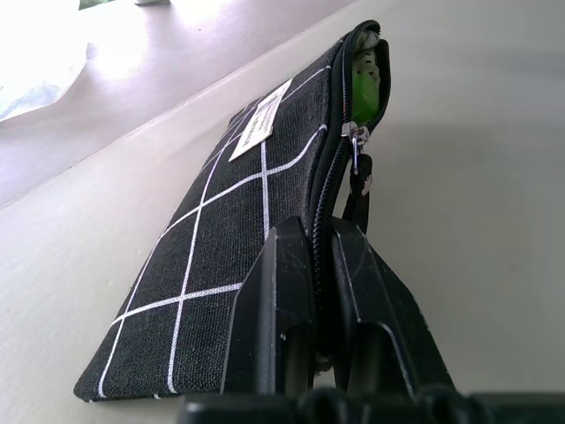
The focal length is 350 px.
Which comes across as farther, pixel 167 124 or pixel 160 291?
pixel 167 124

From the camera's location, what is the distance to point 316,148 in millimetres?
110

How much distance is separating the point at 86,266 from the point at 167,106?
17.8 centimetres

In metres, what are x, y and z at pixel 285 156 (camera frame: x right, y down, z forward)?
(0.001, -0.021, 0.130)

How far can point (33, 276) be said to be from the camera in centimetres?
18.3

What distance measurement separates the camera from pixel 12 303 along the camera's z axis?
0.17 metres

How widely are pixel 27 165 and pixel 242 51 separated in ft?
0.83

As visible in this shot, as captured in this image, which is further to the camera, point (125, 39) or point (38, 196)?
point (125, 39)

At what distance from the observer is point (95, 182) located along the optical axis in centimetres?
23.8

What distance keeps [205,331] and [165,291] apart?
0.04 meters

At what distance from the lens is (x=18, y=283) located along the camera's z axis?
180 millimetres

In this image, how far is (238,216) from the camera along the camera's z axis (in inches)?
5.22

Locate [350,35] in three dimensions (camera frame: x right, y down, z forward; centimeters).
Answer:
(2.9, -7.6, 15.0)

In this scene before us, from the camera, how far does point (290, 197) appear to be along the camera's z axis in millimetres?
113

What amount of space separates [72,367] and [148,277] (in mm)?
49

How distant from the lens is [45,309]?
0.554 feet

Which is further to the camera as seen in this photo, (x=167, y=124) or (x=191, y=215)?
(x=167, y=124)
